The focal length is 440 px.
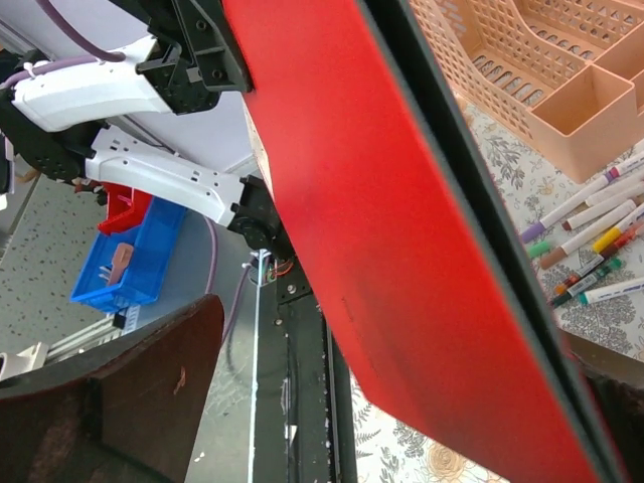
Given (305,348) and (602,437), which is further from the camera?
(305,348)

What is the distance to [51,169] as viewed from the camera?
0.563 meters

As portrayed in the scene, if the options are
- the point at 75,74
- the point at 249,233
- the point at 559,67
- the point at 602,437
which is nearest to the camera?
the point at 602,437

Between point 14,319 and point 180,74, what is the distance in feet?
6.914

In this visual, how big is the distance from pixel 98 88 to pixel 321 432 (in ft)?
1.516

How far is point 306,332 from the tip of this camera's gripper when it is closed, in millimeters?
497

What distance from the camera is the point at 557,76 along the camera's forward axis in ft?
1.780

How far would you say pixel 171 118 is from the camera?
0.894 m

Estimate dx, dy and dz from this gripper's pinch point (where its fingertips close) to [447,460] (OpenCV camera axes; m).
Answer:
(0.122, 0.207, 0.291)

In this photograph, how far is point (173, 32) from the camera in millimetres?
377

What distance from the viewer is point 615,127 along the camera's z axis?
1.468ft

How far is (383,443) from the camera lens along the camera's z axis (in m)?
0.489

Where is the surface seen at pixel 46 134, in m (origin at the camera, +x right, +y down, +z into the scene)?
(-0.323, -0.126, 0.530)

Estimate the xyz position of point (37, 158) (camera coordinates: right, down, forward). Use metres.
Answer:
(-0.347, -0.101, 0.552)

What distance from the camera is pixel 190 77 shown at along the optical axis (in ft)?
1.279

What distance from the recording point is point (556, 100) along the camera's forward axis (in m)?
0.478

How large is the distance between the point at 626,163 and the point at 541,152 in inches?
3.96

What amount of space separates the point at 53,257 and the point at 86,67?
84.35 inches

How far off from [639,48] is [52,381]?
1.986ft

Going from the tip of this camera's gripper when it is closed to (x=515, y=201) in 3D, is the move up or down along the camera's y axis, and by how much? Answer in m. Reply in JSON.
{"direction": "up", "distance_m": 0.070}

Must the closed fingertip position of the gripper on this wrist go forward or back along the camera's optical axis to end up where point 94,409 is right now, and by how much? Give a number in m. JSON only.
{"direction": "back", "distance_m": 0.072}

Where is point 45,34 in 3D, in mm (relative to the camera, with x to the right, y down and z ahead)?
(-457, -343, 749)

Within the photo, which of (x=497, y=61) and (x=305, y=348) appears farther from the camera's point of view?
(x=497, y=61)

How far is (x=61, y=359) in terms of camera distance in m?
1.005

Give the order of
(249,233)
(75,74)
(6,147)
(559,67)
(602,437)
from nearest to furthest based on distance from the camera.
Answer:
(602,437), (75,74), (559,67), (249,233), (6,147)

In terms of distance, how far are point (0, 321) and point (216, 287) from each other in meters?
1.702

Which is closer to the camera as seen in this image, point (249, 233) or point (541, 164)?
point (541, 164)
